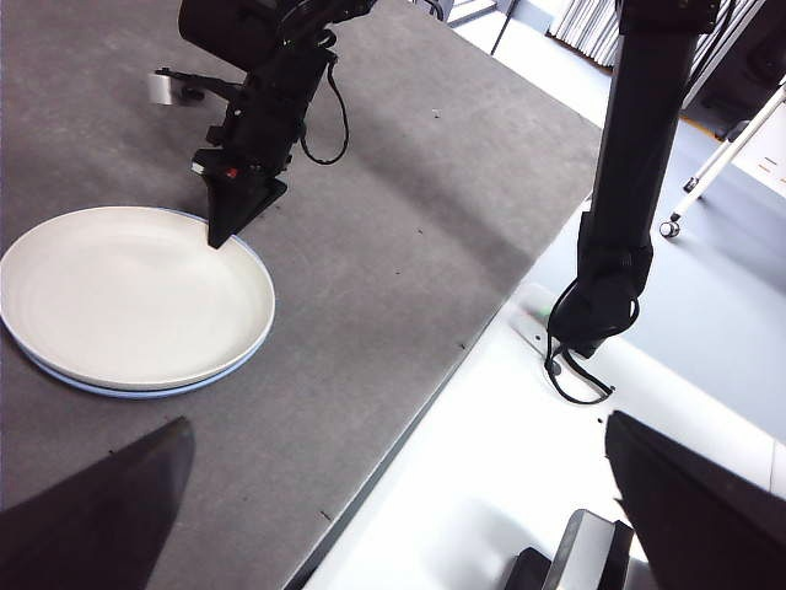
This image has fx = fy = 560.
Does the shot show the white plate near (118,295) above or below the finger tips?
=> Above
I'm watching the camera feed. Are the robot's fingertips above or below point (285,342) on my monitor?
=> Below
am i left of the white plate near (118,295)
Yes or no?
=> No
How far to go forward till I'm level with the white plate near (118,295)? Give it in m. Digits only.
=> 0.339
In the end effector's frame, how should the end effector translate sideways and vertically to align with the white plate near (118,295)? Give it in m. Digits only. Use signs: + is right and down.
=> -0.241, 0.095
